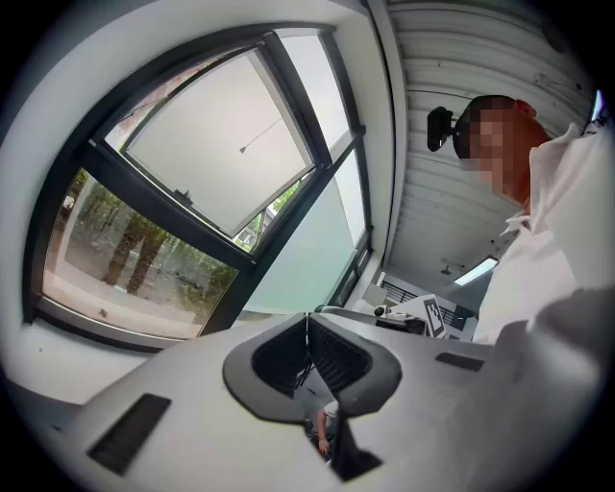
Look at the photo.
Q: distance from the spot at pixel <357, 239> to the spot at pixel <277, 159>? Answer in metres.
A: about 1.920 metres
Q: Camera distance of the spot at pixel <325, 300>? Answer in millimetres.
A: about 2115 millimetres
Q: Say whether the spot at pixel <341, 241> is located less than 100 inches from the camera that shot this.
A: yes
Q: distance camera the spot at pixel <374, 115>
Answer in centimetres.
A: about 97.1 centimetres
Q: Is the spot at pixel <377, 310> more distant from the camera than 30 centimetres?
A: no
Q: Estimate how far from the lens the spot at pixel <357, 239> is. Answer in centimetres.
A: about 236.0 centimetres
